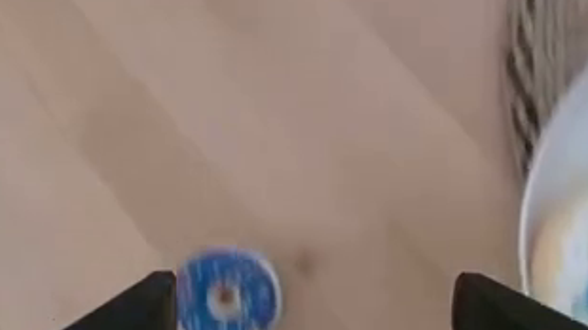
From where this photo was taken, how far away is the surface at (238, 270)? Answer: 263 mm
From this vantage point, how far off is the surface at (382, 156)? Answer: 272 mm
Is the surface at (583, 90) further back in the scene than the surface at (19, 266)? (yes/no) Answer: no
